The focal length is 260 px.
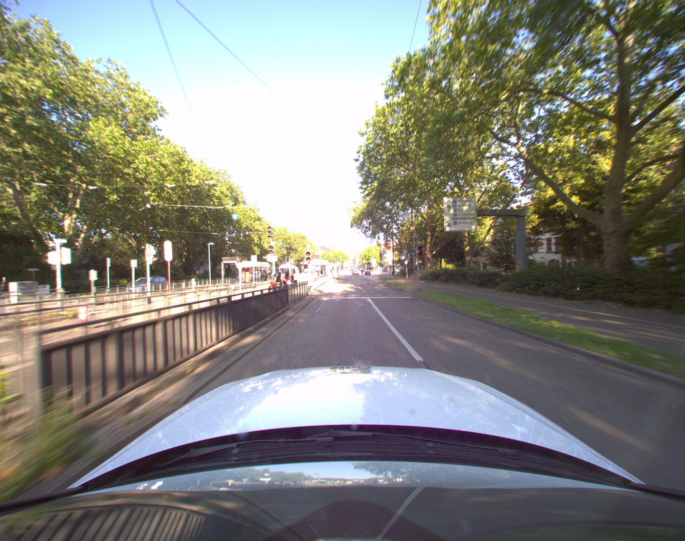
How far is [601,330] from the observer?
577cm

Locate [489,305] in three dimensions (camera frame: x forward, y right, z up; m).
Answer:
(9.65, 5.37, -1.37)

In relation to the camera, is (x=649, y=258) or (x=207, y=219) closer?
(x=649, y=258)

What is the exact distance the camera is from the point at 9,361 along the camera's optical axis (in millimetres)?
2128

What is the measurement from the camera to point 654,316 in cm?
687

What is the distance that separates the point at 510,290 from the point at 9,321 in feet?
57.2

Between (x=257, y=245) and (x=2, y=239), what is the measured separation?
35.4 meters

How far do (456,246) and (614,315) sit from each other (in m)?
40.7

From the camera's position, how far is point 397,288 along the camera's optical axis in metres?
21.6

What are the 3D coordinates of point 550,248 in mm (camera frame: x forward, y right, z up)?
(43122, 34229, 3447)

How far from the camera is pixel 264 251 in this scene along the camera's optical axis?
222 feet

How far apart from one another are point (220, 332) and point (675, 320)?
1074 centimetres

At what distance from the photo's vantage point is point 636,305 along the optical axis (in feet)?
27.2

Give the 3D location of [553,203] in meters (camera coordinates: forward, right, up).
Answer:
(24.36, 19.63, 6.19)

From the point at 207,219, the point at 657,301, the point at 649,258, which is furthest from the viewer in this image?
the point at 207,219

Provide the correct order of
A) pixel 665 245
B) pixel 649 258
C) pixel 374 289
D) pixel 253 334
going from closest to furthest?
pixel 253 334, pixel 665 245, pixel 649 258, pixel 374 289

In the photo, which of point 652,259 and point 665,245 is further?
point 652,259

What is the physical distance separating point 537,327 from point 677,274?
7.67 m

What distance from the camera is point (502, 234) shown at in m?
35.5

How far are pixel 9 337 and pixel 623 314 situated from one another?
11960 millimetres

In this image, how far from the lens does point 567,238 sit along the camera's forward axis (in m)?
25.3

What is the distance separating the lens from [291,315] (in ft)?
29.6
